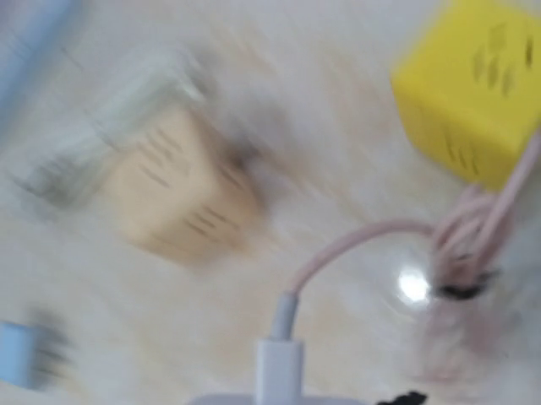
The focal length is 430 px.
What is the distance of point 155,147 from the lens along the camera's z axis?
21.6cm

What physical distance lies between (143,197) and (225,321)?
8.2 cm

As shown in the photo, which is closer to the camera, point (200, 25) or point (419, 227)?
point (419, 227)

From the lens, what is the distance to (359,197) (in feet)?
0.73

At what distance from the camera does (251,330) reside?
224mm

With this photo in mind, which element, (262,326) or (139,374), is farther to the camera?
(139,374)

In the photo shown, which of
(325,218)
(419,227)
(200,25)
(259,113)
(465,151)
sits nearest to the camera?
(465,151)

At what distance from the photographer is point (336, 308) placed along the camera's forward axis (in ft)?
0.69

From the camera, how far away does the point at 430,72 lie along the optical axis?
16.0 centimetres

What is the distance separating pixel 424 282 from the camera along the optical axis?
194 mm

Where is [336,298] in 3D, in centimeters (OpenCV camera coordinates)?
(3.5, 4.8, 21.0)

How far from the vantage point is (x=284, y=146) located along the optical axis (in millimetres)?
252

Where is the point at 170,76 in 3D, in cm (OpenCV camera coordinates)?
(-6.2, -8.2, 26.9)

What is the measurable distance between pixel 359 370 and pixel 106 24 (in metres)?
0.38

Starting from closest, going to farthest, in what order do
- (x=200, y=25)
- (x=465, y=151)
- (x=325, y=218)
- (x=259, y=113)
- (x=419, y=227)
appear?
(x=465, y=151) < (x=419, y=227) < (x=325, y=218) < (x=259, y=113) < (x=200, y=25)

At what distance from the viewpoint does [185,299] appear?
9.79 inches

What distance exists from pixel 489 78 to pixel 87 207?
279mm

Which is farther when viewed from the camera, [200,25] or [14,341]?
[200,25]

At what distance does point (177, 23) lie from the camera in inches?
13.19

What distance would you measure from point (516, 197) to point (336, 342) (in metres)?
0.11

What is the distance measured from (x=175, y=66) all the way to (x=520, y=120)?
210 mm

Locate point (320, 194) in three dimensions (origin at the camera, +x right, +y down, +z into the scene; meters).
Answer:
(0.029, -0.005, 0.232)

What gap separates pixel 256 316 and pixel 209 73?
173 mm
